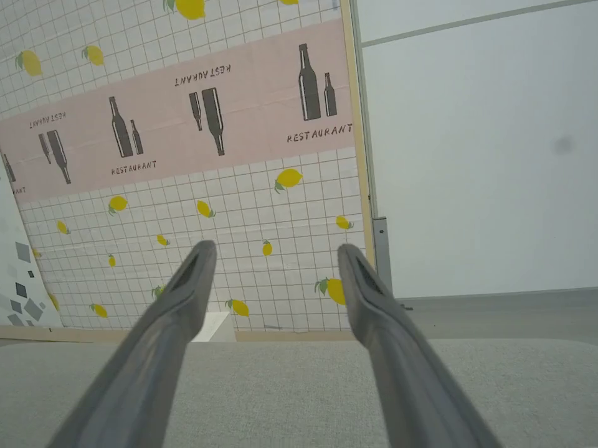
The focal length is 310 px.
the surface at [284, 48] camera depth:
69.9 cm
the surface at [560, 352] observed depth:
36.1 cm
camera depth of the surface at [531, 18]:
76.8 cm
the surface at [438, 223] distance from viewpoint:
90.7 cm
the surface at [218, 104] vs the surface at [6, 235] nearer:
The surface at [218, 104]
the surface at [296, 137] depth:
74.4 cm
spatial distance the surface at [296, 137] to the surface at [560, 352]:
59.5 cm
